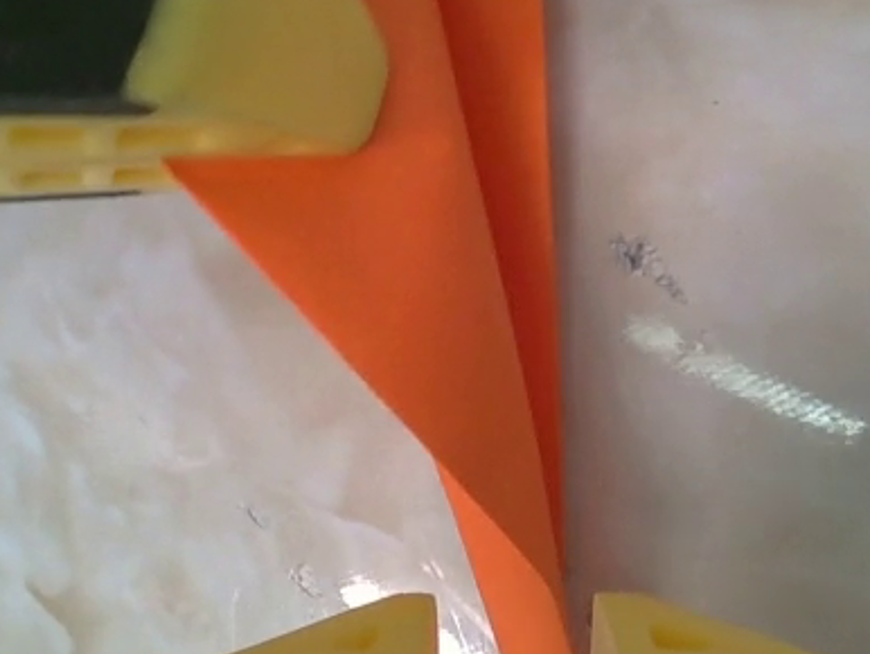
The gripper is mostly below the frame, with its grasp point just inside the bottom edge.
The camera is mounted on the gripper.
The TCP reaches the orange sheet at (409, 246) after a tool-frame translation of 0.5 inches to the left, 1.1 inches up and 1.4 inches forward.
